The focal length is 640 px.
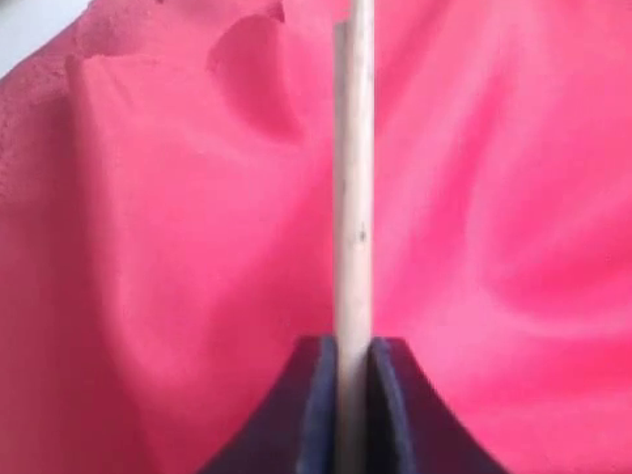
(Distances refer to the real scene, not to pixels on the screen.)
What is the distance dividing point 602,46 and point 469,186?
66 mm

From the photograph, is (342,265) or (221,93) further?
(221,93)

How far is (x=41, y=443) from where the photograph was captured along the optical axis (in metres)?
0.211

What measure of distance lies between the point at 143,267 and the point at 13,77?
0.271ft

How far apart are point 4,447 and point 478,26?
0.660 feet

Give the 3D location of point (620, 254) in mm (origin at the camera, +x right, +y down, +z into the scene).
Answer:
(97, 6, 201)

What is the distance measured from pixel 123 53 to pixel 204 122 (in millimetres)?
37

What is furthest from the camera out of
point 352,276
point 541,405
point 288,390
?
point 541,405

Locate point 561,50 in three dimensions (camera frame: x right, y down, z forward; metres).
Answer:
(0.083, -0.063, 0.211)

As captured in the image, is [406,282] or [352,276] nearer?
[352,276]

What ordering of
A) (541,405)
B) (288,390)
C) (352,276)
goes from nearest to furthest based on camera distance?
(288,390) → (352,276) → (541,405)

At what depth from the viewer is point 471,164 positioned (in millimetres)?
206

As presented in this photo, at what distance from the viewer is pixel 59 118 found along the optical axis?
0.221 meters

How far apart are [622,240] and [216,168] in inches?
5.24

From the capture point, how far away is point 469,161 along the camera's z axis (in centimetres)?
20.6

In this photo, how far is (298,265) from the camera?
21.0 centimetres

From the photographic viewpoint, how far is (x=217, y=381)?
0.689 ft

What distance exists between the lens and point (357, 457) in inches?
3.99

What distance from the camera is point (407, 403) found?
9.1 cm

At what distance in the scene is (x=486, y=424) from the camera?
196mm

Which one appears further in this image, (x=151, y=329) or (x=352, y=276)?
(x=151, y=329)

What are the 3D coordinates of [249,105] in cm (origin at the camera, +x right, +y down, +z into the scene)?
(-2.2, -4.4, 21.4)

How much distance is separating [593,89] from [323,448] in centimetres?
17.4
